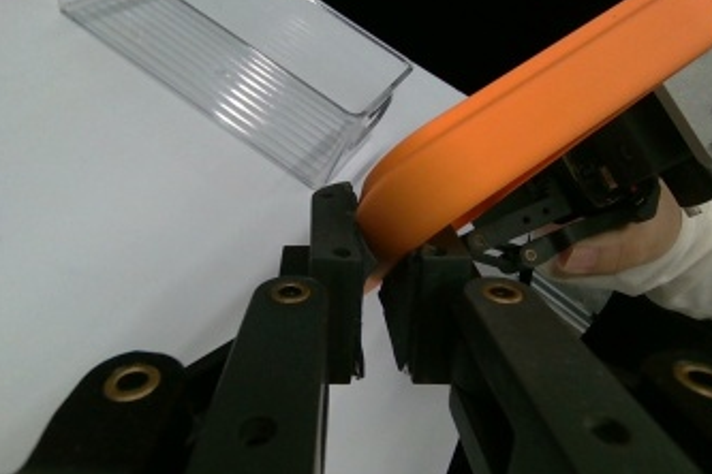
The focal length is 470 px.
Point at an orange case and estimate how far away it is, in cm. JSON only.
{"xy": [505, 133], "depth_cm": 8.5}
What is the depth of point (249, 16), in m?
0.444
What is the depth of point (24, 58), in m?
0.318
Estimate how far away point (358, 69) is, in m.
0.454
